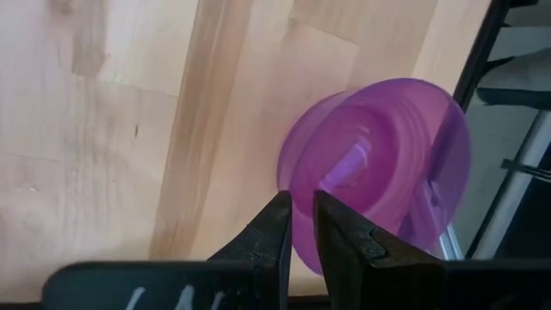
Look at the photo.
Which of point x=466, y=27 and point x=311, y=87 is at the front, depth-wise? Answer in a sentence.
Point x=311, y=87 is the nearer one.

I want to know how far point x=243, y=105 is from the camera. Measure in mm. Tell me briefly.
Approximately 155 mm.

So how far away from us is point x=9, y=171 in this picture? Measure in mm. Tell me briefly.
127 mm or so.

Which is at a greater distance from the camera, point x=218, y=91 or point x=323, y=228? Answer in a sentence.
Point x=218, y=91 is farther.

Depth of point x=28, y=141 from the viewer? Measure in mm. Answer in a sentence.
It's about 127 mm away.

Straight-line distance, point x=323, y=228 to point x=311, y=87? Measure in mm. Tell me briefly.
Estimated: 101 mm.

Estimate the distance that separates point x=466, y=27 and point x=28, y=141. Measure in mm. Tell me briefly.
Looks like 267 mm.

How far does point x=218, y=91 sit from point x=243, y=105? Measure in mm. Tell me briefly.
Just about 15 mm.

